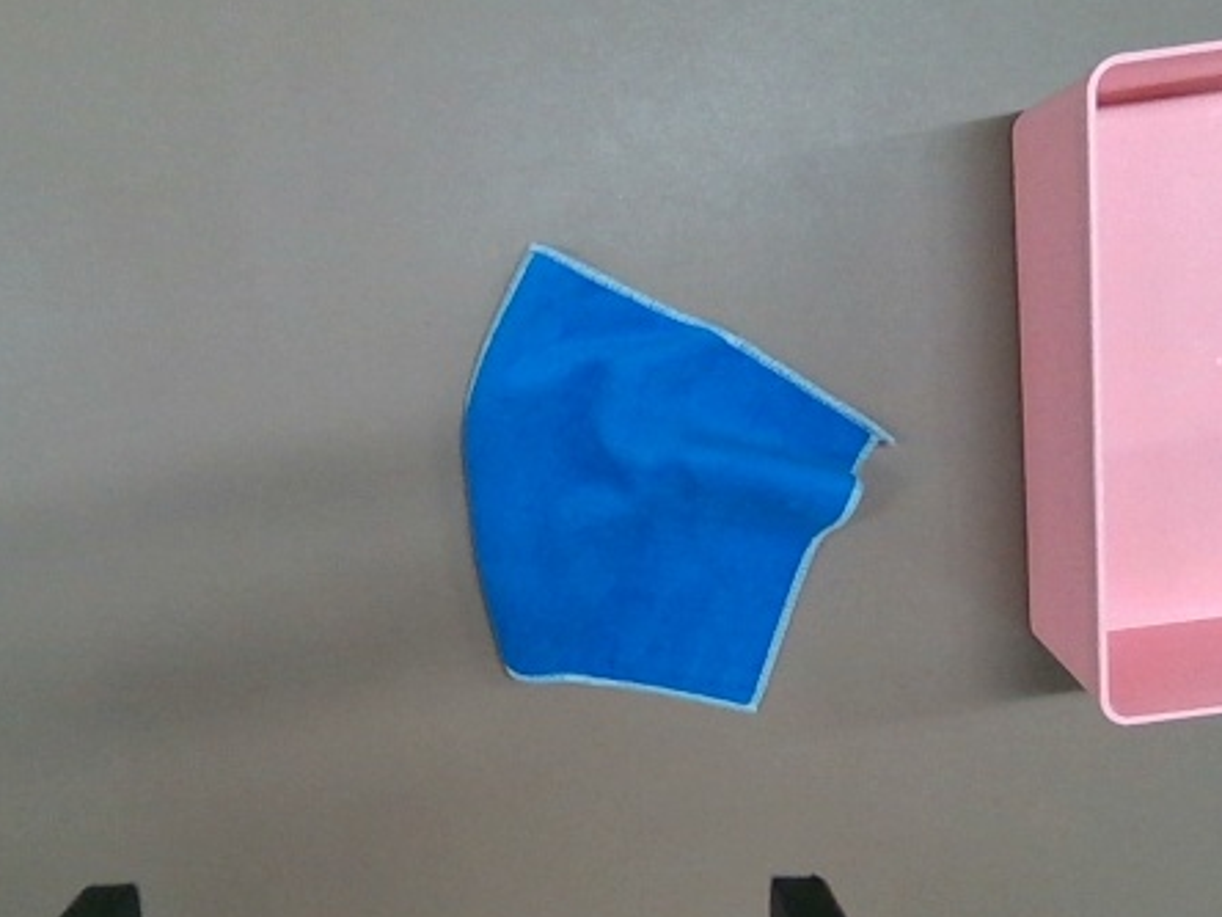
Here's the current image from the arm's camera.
Input: Is the width of the limp blue cloth located at (656, 475) smaller than 29 cm? Answer yes or no.
Output: yes
Input: If the robot picked up the pink bin located at (1206, 188), which way would it have to carry it in the image to reach the limp blue cloth located at (656, 475), down or up?
Output: down
Input: Compared with the pink bin located at (1206, 188), is the limp blue cloth located at (656, 475) on the right or the left in the picture?
Output: left
